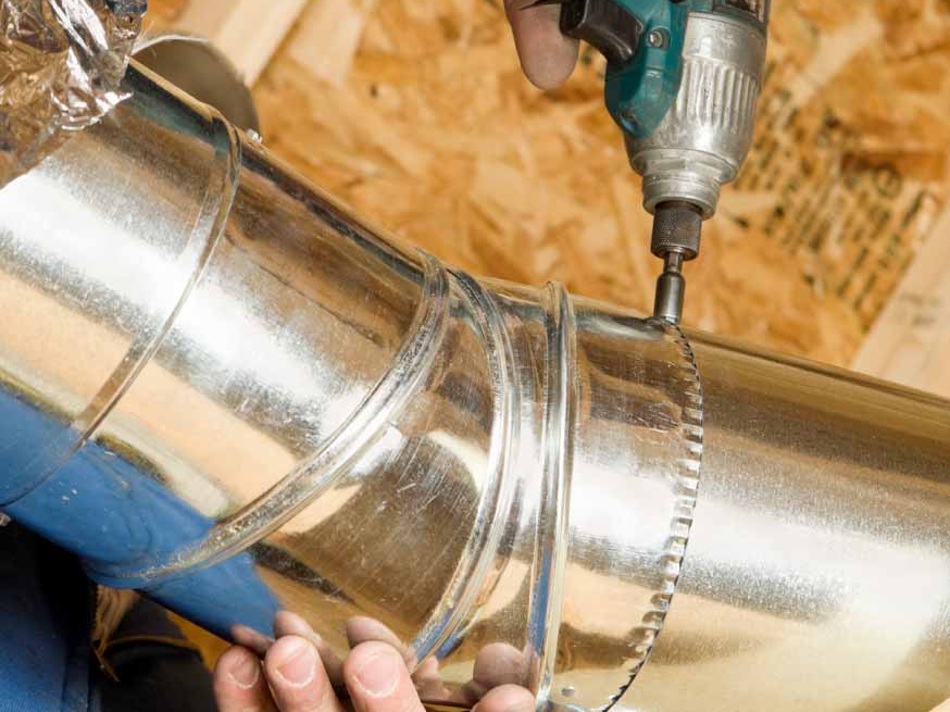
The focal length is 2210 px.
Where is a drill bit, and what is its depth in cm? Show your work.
Location: (674, 254)
Opposite edges: (667, 321), (679, 202)
Apparent span = √((679 - 667)² + (321 - 202)²) = 120 px
True span ≈ 4.8 cm
Distance from the camera = focal length × true span / apparent span = 2210 × 4.8 / 120 = 88.4 cm
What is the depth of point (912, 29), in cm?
154.9
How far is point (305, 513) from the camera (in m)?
0.749
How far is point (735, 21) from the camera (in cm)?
88.5
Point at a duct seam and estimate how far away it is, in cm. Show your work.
Location: (158, 336)
Opposite edges: (8, 506), (242, 147)
Apparent span = √((242 - 8)² + (506 - 147)²) = 429 px
True span ≈ 14.1 cm
Distance from the camera = focal length × true span / apparent span = 2210 × 14.1 / 429 = 72.6 cm
